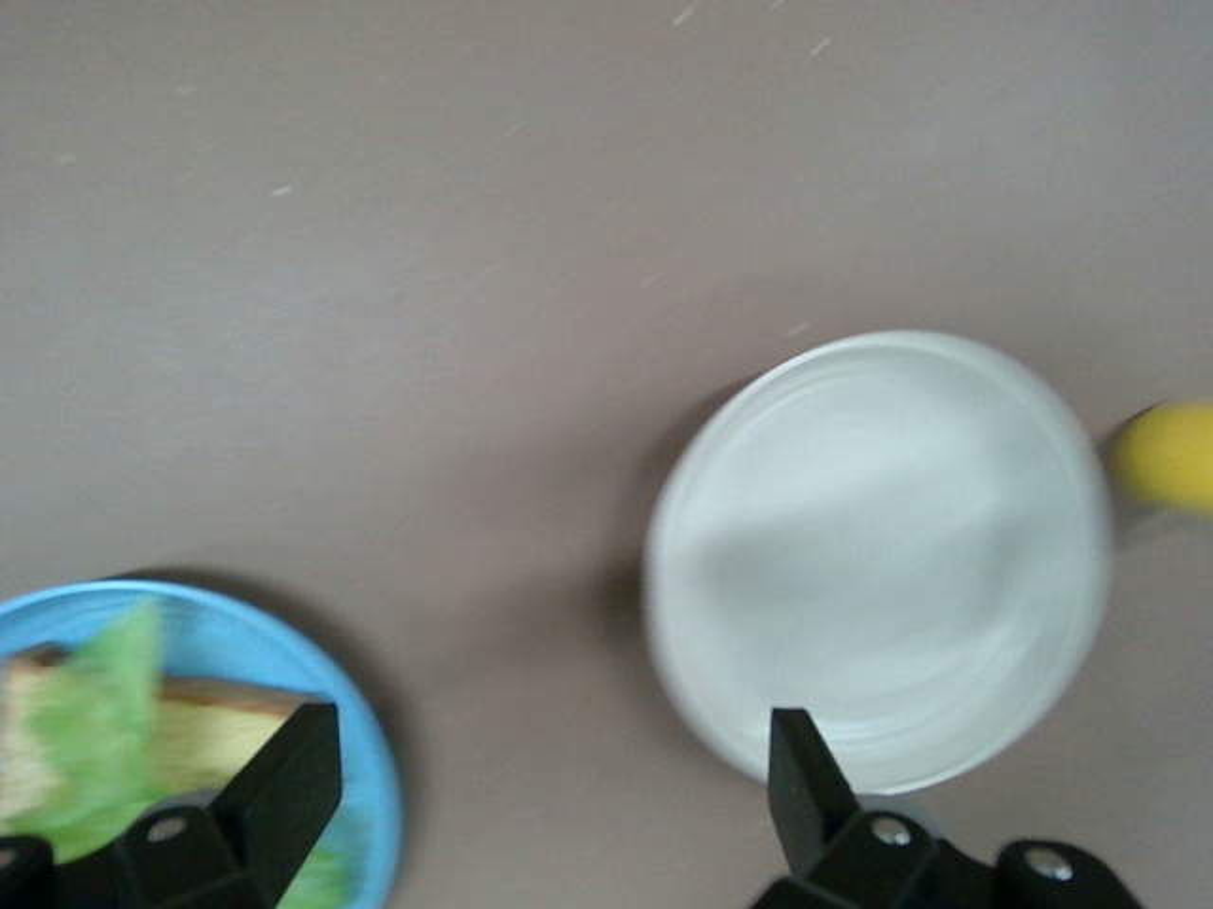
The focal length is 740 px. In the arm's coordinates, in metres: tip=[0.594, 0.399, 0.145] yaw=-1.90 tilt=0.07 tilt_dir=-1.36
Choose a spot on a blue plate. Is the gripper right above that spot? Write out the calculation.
Blue plate: at (217, 639)
Where the gripper would land: (561, 572)
Offset right in the picture ≈ -0.138 m
Offset up in the picture ≈ -0.021 m
Picture right, in the arm's axes = (cos(yaw), sin(yaw)) = (cos(-1.90), sin(-1.90)) = (-0.323, -0.946)
Picture up, in the arm's axes = (-sin(yaw), cos(yaw)) = (0.946, -0.323)
Move = offset right * picture right + offset up * picture up = -0.138 * (-0.323, -0.946) + (-0.021) * (0.946, -0.323) = (0.025, 0.137) m
Target = tip + move = (0.594, 0.399) + (0.025, 0.137) = (0.619, 0.536) m
Distance to move = sqrt(0.025^2 + 0.137^2) = 0.139 m
Lined up (within 0.02 m)? 0.139 >= 0.02, so no
